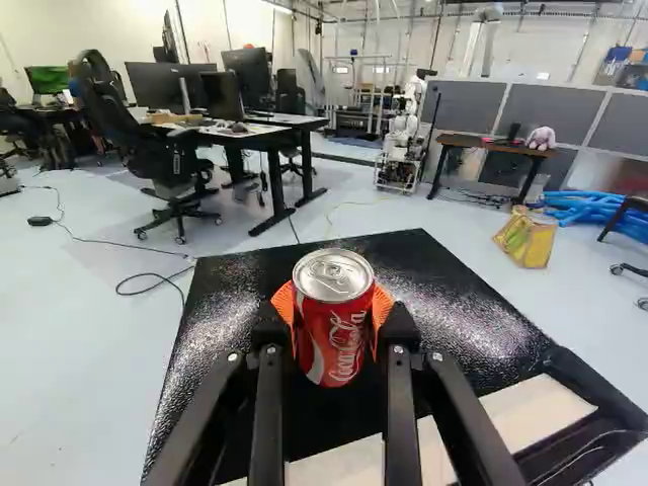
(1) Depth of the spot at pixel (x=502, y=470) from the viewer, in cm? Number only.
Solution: 7.7
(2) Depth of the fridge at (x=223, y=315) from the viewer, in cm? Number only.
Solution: 32.7
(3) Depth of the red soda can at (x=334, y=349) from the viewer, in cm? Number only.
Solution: 17.2
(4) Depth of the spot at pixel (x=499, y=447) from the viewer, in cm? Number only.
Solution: 8.4
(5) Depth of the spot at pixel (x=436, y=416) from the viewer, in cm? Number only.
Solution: 11.5
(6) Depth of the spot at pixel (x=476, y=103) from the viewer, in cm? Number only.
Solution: 271.7
